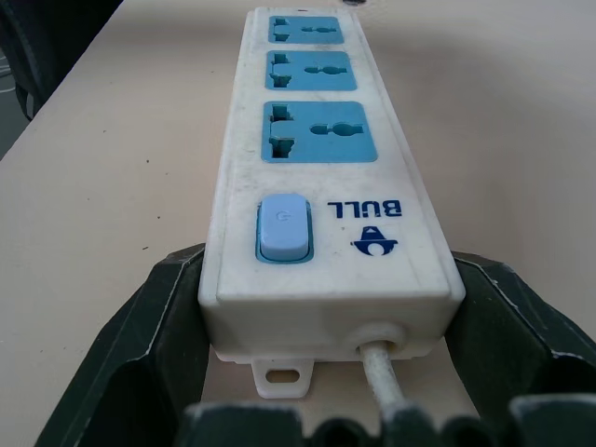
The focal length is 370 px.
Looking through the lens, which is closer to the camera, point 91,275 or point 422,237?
point 422,237

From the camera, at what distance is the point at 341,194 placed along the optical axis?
0.293 feet

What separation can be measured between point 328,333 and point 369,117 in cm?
6.8

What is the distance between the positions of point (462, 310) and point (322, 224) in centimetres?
3.5

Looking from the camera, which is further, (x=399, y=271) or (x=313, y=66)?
(x=313, y=66)

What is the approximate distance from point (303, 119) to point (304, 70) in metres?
0.034

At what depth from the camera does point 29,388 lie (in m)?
0.095

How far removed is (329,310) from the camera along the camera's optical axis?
0.073 m

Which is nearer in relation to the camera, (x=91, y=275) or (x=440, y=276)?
(x=440, y=276)

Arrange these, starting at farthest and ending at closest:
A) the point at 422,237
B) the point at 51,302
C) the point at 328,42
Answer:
the point at 328,42, the point at 51,302, the point at 422,237

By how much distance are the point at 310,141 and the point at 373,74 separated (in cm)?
5.0

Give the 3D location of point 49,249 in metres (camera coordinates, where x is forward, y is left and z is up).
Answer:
(0.124, 0.082, -0.009)

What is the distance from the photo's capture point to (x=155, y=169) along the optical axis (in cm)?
15.5

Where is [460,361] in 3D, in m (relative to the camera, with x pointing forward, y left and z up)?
(0.077, -0.036, -0.029)

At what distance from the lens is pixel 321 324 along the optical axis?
76mm

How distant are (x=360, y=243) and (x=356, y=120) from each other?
0.048 m

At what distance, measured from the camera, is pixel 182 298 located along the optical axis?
0.227 ft

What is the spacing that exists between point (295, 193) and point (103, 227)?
81 millimetres

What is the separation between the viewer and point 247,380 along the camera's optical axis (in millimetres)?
101

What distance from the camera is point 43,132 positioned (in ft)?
0.560

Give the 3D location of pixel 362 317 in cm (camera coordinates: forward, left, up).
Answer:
(7.5, -1.4, -1.9)

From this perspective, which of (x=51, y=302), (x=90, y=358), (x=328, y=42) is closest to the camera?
(x=90, y=358)

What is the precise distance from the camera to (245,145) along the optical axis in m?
0.103
